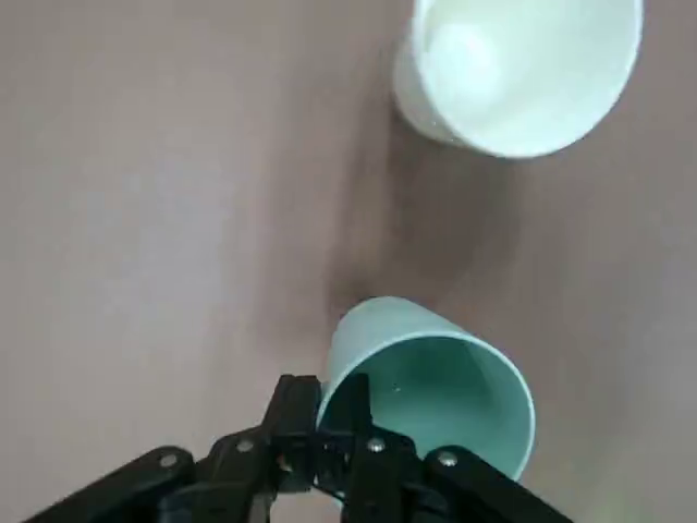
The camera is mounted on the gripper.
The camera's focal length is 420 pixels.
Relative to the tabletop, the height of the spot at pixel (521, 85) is 2.1 cm.
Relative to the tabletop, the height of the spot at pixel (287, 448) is 12.6 cm.
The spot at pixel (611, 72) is 7.4 cm above the tabletop.
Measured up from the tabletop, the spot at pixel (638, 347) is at 0.0 cm.
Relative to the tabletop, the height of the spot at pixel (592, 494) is 0.0 cm.
